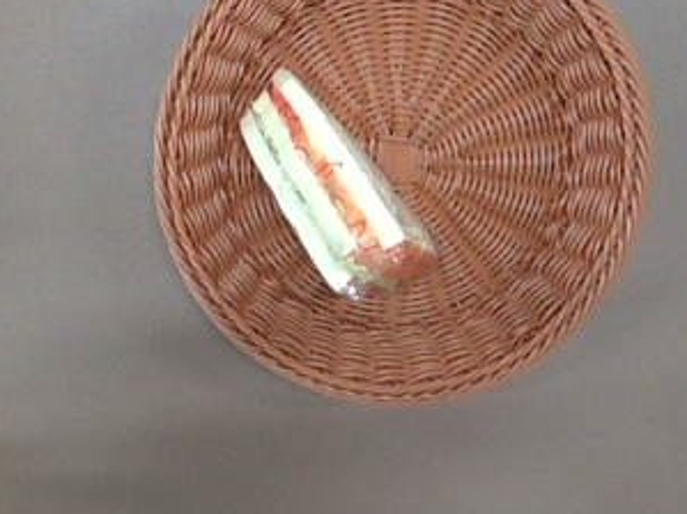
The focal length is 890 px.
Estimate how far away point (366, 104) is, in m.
0.554
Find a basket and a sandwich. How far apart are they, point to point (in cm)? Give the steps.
Basket: pixel (541, 44), depth: about 54.5 cm
Sandwich: pixel (334, 187), depth: about 48.3 cm
Offset across the image: about 16.1 cm
Depth offset = 54.5 - 48.3 = 6.2 cm
Distance = sqrt(offset across the image^2 + depth offset^2) = sqrt(16.1^2 + 6.2^2) = 17.3 cm
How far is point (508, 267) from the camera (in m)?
0.581
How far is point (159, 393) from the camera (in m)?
0.620
